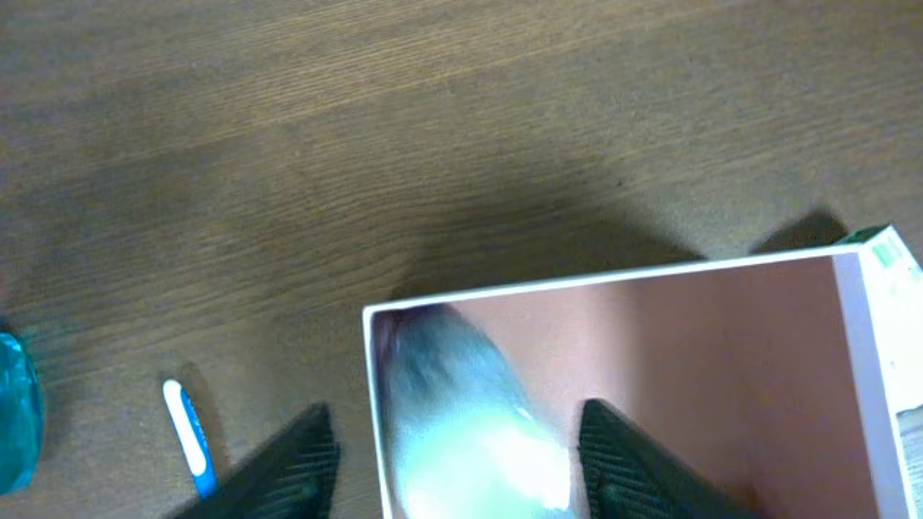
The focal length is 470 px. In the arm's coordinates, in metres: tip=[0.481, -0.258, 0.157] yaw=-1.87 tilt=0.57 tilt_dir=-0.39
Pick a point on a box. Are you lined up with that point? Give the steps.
Box: at (752, 353)
Going straight down, the gripper lands at: (450, 384)
Gap right in the picture: about 0.165 m
Gap up in the picture: about 0.003 m
Picture right, in the arm's axes = (cos(yaw), sin(yaw)) = (cos(-1.87), sin(-1.87)) = (-0.295, -0.956)
Picture up, in the arm's axes = (-sin(yaw), cos(yaw)) = (0.956, -0.295)
Move = gap right * picture right + gap up * picture up = 0.165 * (-0.295, -0.956) + 0.003 * (0.956, -0.295) = (-0.046, -0.159) m
Goal = tip + move = (0.481, -0.258) + (-0.046, -0.159) = (0.435, -0.417) m
Distance to move = sqrt((-0.046)^2 + (-0.159)^2) = 0.166 m
Lined up (within 0.02 m)? 0.166 >= 0.02, so no
